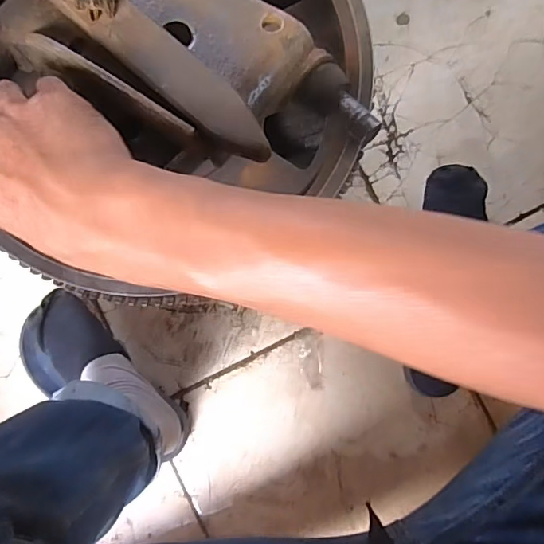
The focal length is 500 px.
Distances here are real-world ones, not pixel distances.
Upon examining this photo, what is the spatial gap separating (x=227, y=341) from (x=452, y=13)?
55.9cm

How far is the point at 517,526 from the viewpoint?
0.359m

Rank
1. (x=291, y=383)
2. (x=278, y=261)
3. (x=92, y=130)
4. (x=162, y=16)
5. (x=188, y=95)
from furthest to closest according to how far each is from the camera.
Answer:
(x=291, y=383) > (x=162, y=16) > (x=188, y=95) > (x=92, y=130) > (x=278, y=261)

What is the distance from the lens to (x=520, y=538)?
35.7 centimetres

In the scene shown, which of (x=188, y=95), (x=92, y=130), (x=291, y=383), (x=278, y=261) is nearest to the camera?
(x=278, y=261)

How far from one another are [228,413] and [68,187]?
1.654ft

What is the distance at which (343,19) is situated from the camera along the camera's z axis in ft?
1.142

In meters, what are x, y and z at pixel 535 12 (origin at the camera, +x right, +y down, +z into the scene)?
(0.372, -0.370, 0.719)

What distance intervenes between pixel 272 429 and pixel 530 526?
0.364 meters

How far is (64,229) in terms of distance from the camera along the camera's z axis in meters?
0.218

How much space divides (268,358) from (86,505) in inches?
13.83

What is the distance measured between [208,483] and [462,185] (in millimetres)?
508

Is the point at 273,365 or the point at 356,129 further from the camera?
the point at 273,365

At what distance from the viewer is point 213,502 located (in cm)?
65.9

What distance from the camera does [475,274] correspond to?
17.3 centimetres

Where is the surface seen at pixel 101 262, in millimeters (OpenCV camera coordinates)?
(-75, -5, 216)

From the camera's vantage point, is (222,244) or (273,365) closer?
(222,244)

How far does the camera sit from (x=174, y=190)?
8.23 inches

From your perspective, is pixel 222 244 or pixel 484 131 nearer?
pixel 222 244

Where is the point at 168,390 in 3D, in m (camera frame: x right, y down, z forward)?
(-0.139, 0.155, 0.661)

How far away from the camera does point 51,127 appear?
229mm

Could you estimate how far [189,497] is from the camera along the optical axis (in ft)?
2.156

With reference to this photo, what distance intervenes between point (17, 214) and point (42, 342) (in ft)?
1.444
